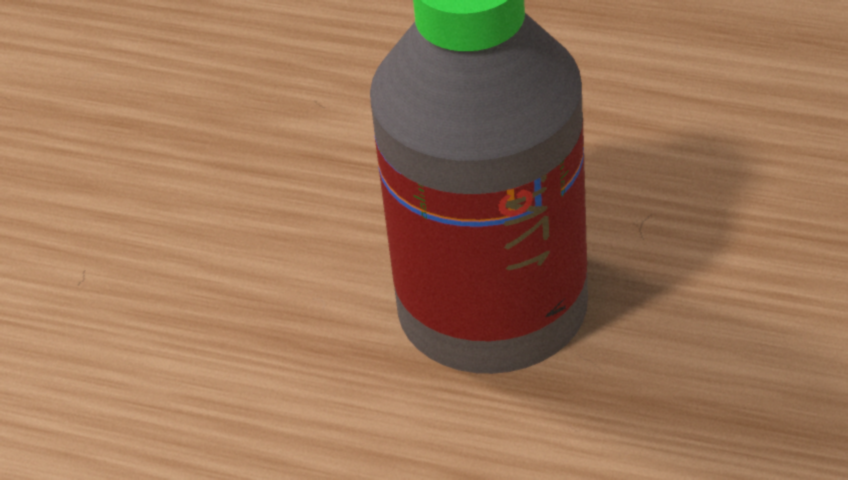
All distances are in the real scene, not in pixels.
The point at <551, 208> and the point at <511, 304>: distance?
3.5 cm
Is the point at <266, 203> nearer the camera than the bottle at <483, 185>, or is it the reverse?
the bottle at <483, 185>
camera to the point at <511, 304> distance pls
59.3 cm
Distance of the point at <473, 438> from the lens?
59.8 cm
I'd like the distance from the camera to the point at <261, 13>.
74.3 cm
